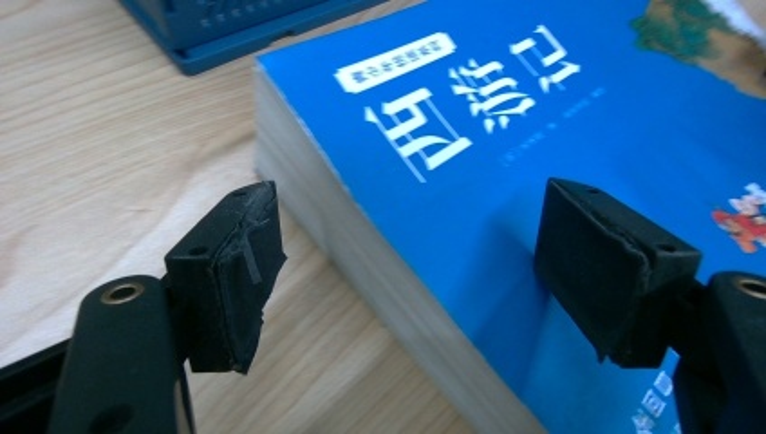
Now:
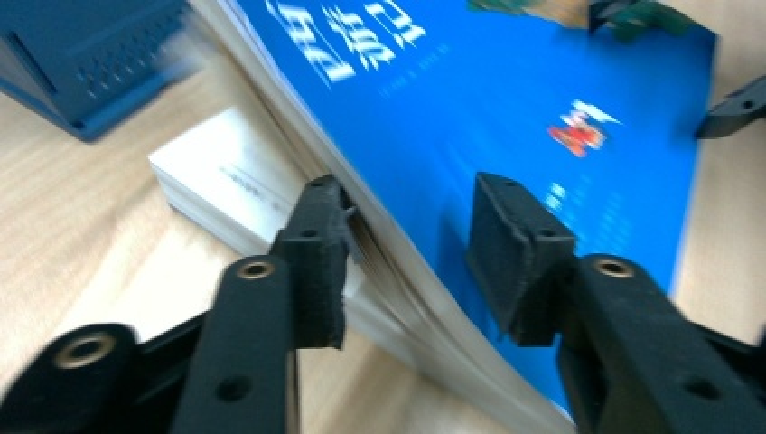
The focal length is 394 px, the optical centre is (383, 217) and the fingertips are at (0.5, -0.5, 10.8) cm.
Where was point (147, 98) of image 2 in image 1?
[274, 39]
